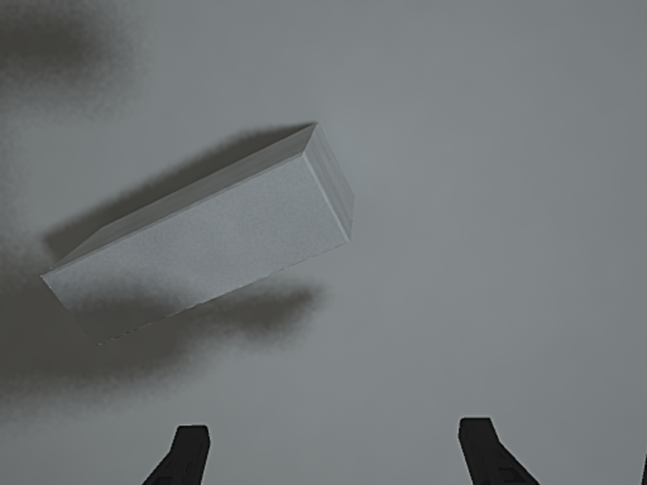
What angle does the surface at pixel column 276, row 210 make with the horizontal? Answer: 0°
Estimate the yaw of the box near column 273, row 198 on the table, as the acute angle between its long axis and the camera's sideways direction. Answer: 26°
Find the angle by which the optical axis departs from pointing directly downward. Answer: 25°
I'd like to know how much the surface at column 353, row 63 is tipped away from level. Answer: 0°
